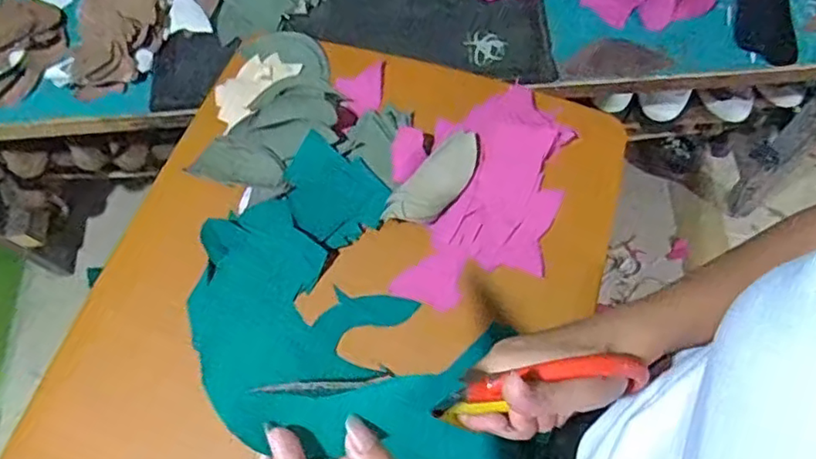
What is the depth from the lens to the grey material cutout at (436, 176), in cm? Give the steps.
Edge pixels: (470, 131), (384, 222)
Real size parallel to the image plane ≈ 12.6 cm
Size in pixels = √((470 − 384)² + (222 − 131)²) = 125 px
Focal length ≈ 620 px
Depth = focal length × real size ÷ size in pixels = 620 × 12.6 ÷ 125 = 62.5 cm
